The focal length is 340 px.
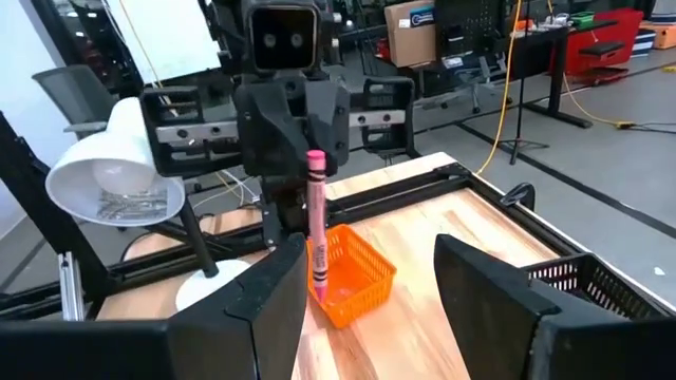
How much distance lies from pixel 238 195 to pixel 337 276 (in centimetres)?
225.0

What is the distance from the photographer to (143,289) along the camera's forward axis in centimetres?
60.8

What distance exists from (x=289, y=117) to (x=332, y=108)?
3.2cm

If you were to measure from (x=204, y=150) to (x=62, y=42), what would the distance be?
12.078 feet

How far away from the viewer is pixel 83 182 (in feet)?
1.252

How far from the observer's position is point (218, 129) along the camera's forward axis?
22.8cm

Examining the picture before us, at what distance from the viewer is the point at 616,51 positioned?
11.340 ft

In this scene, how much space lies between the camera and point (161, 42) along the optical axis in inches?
102.84

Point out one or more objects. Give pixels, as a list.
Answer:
- pink crayon (315, 228)

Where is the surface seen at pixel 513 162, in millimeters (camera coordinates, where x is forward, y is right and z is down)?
(2471, 1226, -198)

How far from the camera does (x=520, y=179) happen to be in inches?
89.46

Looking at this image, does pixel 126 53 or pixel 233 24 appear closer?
pixel 233 24

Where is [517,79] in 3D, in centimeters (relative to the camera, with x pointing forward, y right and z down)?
(333.8, 169.2, -107.7)

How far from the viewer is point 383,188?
746mm

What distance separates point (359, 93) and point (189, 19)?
293.3 cm

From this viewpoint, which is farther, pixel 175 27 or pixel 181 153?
pixel 175 27

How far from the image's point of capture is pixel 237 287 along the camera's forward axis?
0.068 meters

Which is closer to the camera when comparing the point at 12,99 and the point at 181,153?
the point at 181,153
